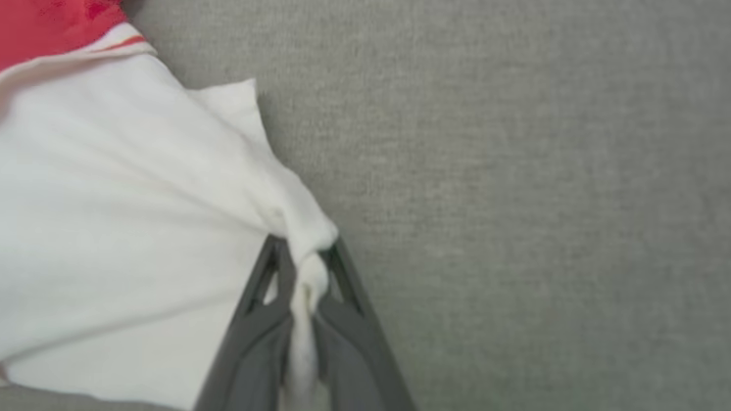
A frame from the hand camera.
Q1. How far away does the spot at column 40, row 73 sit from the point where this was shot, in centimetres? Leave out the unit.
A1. 15.8

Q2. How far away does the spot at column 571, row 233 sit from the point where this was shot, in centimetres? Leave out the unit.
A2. 15.2

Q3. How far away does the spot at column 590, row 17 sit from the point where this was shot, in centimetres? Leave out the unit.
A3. 17.6

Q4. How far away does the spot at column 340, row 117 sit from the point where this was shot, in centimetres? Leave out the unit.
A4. 16.4

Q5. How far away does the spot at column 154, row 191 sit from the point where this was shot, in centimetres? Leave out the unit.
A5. 13.6

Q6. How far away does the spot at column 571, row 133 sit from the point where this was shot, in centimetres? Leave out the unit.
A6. 16.1

